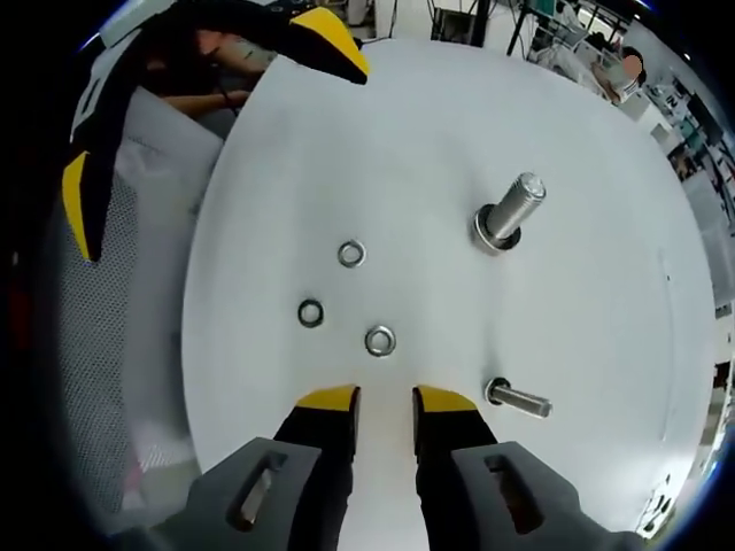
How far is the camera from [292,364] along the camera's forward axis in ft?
0.475

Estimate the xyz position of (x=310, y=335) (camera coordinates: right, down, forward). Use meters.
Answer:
(-0.042, 0.035, 0.149)

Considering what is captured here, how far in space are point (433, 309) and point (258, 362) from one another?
0.122 metres

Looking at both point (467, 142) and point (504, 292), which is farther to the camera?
point (467, 142)

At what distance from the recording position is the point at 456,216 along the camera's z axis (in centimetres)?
16.8

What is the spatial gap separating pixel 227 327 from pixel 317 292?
0.075 metres

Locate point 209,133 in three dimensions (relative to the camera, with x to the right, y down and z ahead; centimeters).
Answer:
(-18.9, -16.7, 19.0)

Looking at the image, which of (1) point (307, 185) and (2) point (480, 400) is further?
(1) point (307, 185)

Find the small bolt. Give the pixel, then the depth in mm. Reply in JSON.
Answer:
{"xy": [518, 398], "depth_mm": 101}

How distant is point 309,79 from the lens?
232mm

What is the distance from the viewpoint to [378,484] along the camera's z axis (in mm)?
121

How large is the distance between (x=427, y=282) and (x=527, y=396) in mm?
94

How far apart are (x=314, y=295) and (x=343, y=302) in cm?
2.1

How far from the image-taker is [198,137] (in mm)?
176

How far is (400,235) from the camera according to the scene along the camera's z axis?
0.542ft

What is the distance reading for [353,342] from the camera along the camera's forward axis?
14.8cm

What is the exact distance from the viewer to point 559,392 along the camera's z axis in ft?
0.430
